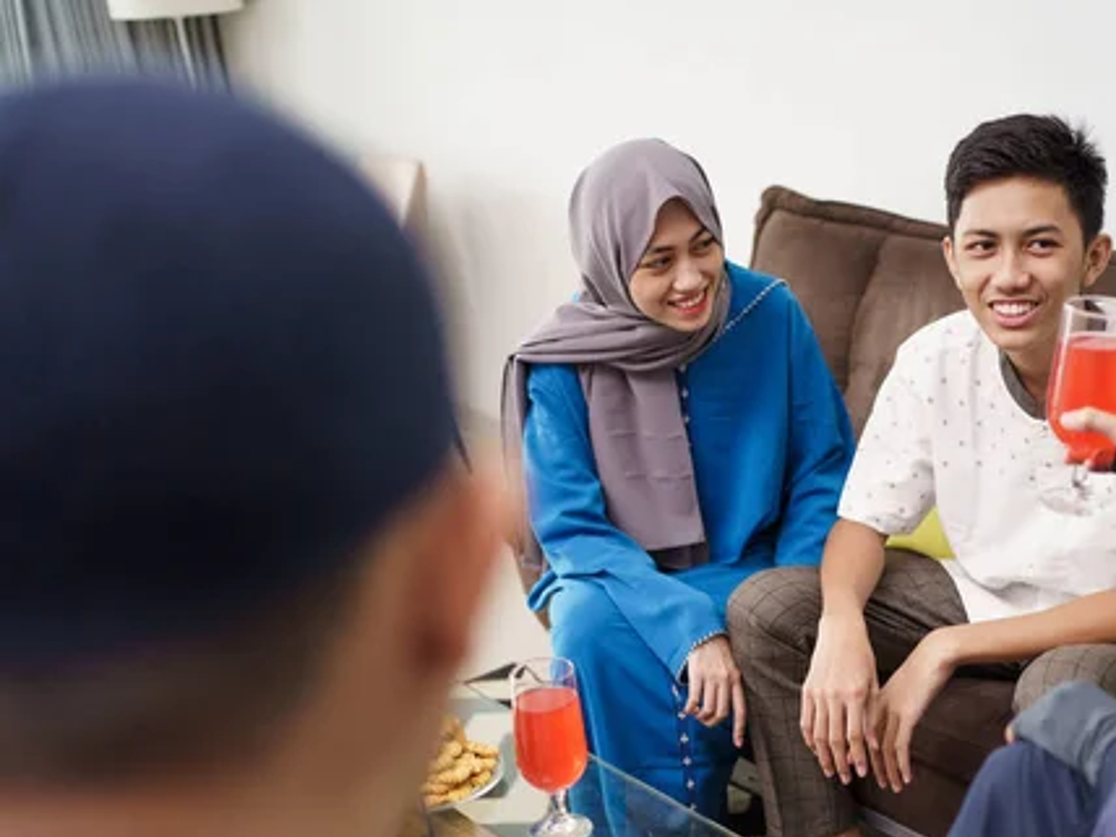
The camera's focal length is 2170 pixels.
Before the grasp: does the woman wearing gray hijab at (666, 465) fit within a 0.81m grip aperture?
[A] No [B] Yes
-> B
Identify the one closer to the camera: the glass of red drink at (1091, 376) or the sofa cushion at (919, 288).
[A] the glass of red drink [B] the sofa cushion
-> A
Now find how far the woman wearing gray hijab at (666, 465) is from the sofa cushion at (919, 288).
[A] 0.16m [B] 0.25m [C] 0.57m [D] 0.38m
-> D
